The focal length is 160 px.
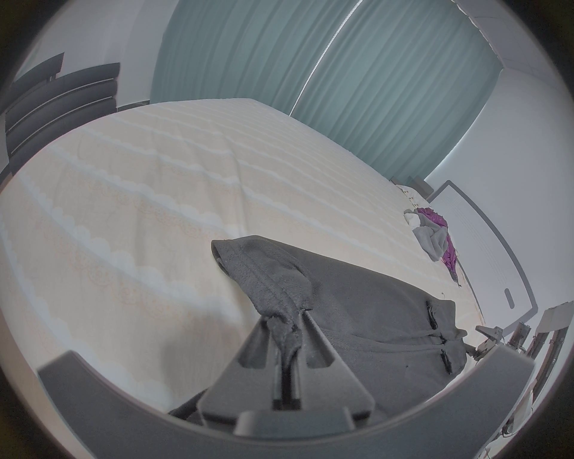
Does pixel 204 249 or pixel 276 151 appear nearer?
pixel 204 249

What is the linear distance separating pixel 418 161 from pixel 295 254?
6.872ft

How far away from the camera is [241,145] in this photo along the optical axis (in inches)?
11.81

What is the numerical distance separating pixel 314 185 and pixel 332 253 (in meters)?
0.170

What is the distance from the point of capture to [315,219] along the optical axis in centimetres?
24.3

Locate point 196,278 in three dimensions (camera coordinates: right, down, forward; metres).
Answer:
(-0.073, 0.039, 0.112)

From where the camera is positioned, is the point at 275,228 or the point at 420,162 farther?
the point at 420,162

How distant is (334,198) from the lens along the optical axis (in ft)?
1.084

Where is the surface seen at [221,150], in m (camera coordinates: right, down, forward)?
(-0.118, -0.143, 0.248)

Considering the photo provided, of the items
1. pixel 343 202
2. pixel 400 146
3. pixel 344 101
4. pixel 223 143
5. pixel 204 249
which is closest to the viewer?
pixel 204 249

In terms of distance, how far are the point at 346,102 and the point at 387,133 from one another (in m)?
0.515

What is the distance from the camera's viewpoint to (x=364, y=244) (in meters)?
0.269

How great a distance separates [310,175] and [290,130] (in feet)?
1.456

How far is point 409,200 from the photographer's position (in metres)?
1.136

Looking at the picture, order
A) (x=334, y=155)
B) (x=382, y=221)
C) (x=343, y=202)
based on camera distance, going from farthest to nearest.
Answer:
(x=334, y=155) → (x=382, y=221) → (x=343, y=202)

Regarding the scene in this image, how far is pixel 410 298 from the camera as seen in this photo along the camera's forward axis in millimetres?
213

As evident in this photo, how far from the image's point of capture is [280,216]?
0.685 ft

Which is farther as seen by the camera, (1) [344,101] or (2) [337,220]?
(1) [344,101]

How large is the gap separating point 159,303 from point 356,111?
5.639 feet

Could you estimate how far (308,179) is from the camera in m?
0.331

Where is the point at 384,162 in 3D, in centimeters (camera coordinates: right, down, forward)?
(107.1, -74.5, 145.9)

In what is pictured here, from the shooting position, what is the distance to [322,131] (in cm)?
131.9

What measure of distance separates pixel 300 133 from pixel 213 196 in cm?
70.2
